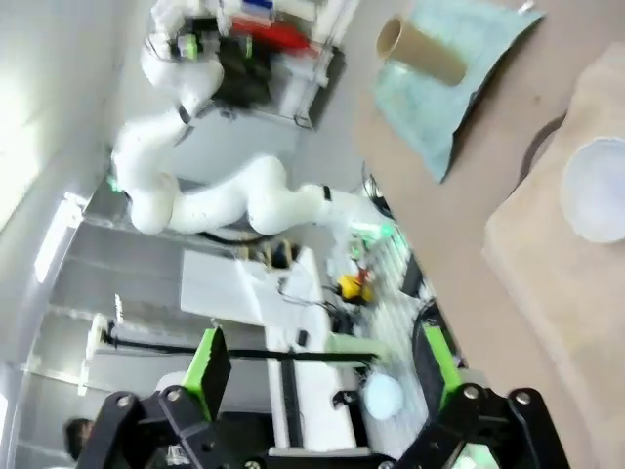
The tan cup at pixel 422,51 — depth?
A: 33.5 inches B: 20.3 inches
B

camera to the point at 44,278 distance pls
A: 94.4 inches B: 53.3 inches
A

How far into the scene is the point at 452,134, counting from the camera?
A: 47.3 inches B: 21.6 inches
B

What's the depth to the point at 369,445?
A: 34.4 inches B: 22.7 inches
A

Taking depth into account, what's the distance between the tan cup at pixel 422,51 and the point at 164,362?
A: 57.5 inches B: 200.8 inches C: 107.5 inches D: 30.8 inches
C

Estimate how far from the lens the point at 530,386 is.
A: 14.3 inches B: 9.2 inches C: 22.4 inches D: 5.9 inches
A

